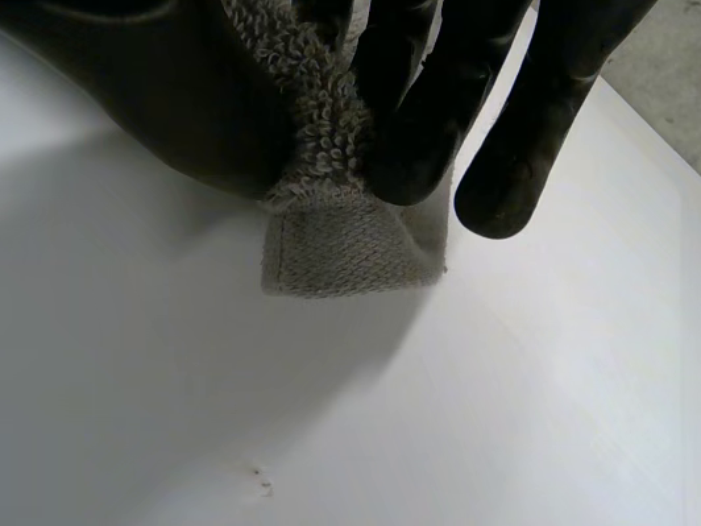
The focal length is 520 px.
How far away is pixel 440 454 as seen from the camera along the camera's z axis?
0.459 feet

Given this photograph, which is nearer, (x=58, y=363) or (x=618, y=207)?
(x=58, y=363)

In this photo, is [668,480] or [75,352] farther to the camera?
[668,480]

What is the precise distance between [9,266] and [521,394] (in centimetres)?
14.9

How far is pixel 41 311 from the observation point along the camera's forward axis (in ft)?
0.345

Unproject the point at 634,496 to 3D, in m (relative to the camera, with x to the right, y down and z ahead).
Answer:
(0.095, 0.078, 0.179)

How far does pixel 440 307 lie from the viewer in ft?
0.563

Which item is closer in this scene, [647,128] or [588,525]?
[588,525]

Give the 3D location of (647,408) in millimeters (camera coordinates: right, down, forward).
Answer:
(120, 58, 215)

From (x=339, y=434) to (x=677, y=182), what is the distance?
50.4 centimetres

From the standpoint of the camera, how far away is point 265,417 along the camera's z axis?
118 mm

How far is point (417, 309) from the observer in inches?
6.47

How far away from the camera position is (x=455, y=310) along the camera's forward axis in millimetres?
175

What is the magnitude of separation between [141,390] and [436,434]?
3.07 inches

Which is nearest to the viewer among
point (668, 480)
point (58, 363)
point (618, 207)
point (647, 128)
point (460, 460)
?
point (58, 363)

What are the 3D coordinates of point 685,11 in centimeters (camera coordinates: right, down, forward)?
(35.9, -27.0, 55.1)

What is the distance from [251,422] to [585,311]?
16.7cm

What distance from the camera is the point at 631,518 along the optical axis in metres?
0.172

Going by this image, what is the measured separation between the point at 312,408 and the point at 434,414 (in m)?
0.038

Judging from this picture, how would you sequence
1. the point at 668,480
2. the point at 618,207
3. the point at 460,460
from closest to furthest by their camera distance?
the point at 460,460 → the point at 668,480 → the point at 618,207

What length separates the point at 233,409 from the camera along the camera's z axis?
115 mm

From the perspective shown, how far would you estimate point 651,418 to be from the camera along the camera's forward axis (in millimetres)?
213

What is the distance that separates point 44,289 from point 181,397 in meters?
0.037
